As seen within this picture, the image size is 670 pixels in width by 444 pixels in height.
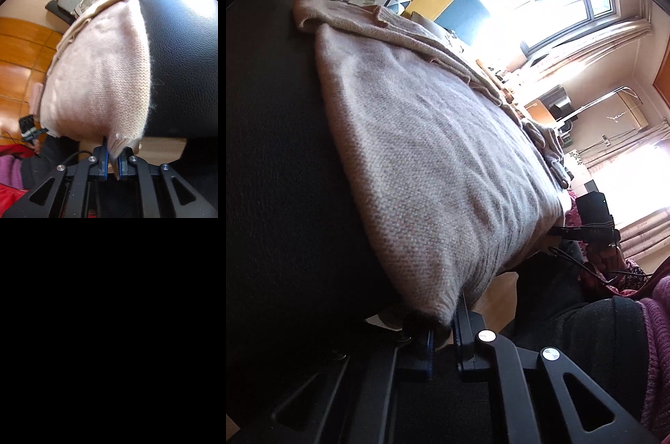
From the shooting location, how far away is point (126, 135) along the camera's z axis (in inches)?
3.02

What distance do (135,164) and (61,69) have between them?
0.261 m

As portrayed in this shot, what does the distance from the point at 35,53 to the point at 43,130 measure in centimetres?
113.0

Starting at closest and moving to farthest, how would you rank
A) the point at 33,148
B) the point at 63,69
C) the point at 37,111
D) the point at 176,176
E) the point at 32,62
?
1. the point at 176,176
2. the point at 63,69
3. the point at 33,148
4. the point at 37,111
5. the point at 32,62

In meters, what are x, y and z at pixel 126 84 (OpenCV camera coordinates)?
(0.013, -0.019, 0.078)

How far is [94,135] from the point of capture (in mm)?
127

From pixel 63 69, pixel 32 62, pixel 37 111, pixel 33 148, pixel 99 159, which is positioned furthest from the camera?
pixel 32 62

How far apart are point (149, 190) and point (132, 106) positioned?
59 mm

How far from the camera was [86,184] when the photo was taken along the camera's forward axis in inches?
1.97

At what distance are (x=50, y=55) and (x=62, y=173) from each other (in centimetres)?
141.0

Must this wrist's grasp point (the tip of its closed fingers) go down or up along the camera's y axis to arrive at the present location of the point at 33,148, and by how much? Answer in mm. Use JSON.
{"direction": "down", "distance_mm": 127}

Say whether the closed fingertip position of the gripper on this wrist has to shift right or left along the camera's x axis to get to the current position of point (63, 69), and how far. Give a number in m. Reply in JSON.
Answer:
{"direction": "left", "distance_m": 0.110}

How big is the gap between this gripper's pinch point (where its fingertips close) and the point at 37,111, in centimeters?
75.2

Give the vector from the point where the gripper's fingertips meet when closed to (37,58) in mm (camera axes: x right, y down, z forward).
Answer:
(-851, -647, 777)

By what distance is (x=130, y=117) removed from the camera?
7.5 centimetres

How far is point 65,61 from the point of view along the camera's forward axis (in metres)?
0.223

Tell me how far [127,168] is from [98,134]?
5.7 cm

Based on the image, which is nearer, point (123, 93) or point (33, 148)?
point (123, 93)

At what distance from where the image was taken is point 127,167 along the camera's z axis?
0.070 meters

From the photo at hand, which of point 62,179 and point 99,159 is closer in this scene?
point 62,179

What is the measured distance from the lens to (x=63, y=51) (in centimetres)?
28.7

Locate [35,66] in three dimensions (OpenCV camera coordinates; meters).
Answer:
(-0.838, -0.490, 0.887)

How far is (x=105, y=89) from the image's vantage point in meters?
0.096

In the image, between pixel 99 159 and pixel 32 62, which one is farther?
pixel 32 62

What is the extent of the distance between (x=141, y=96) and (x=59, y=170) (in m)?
0.082

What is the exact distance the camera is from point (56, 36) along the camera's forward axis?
108.6 centimetres

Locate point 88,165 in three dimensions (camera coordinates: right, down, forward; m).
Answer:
(-0.016, 0.043, 0.068)
